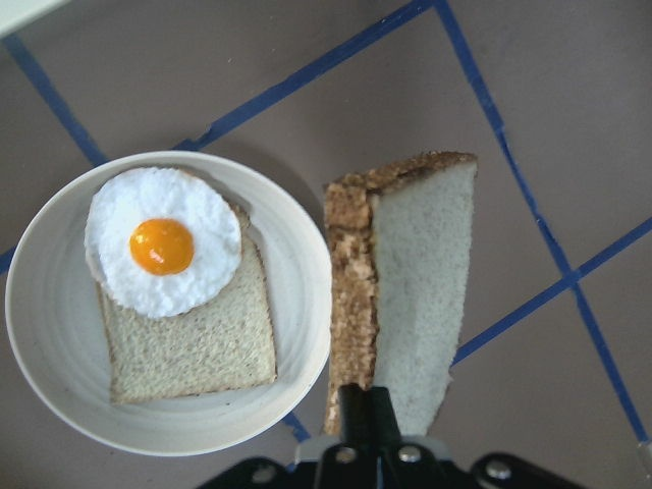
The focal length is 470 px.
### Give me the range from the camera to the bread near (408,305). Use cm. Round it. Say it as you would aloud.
sixteen centimetres

